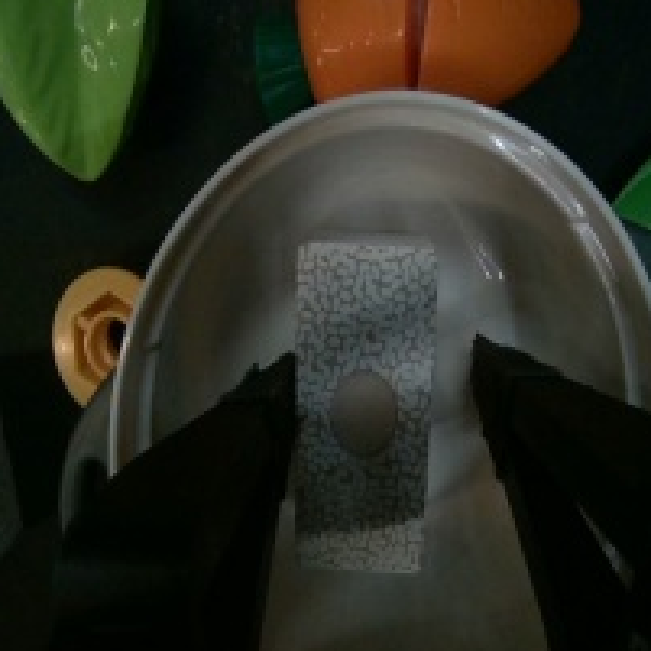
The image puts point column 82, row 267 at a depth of 0.157 m.
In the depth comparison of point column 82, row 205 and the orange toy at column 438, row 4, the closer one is the orange toy at column 438, row 4.
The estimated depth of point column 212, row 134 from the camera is 0.149 m.
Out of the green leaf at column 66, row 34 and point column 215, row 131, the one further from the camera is point column 215, row 131.
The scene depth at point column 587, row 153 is 0.146 m.
